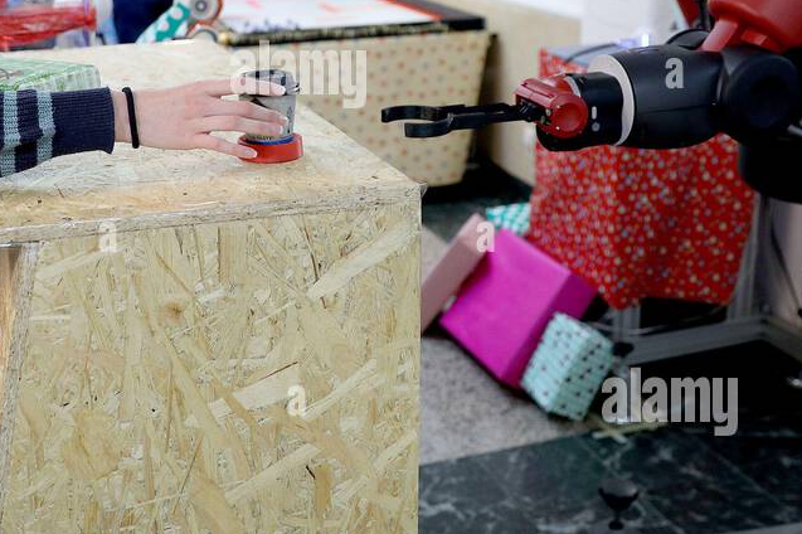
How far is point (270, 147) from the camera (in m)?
1.34
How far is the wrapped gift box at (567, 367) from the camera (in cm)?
298.4
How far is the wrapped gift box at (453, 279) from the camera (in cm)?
347.9
